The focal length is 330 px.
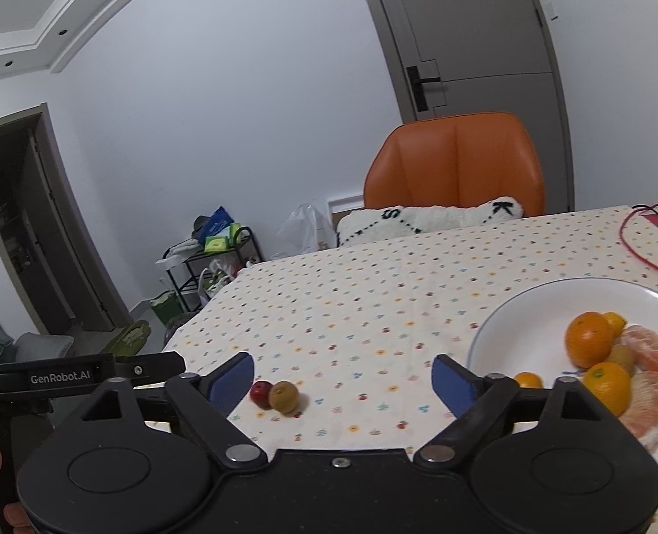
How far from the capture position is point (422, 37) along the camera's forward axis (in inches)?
50.67

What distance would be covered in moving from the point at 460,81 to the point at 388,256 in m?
1.361

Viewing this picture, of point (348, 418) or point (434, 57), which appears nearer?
point (348, 418)

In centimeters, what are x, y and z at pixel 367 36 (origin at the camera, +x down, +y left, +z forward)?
(-114.6, -18.0, 134.9)

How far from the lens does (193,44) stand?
1504 millimetres

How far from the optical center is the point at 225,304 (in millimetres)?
498

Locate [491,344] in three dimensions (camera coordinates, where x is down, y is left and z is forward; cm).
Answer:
(5.7, -12.0, 22.0)

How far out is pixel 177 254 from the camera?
1.934 m

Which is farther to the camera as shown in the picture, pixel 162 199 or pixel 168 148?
pixel 162 199

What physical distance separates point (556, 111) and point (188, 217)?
2287mm

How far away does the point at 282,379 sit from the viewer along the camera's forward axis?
306mm

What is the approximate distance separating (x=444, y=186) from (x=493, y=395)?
0.805m

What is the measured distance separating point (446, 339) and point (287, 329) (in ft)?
0.609

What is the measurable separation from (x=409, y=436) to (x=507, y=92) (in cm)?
169.4

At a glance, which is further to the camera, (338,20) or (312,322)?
(338,20)

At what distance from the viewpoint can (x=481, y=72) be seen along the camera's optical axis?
4.252 ft

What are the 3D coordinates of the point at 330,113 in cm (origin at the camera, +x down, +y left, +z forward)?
(-79.4, -0.1, 158.7)

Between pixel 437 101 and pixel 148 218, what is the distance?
201.3cm

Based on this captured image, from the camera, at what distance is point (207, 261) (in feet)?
6.681

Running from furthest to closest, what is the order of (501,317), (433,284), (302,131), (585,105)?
(302,131), (585,105), (433,284), (501,317)

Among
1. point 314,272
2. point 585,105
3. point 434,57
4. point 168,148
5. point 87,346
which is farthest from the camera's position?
point 87,346

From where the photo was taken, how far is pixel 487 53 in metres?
1.240

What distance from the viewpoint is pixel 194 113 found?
1.717m
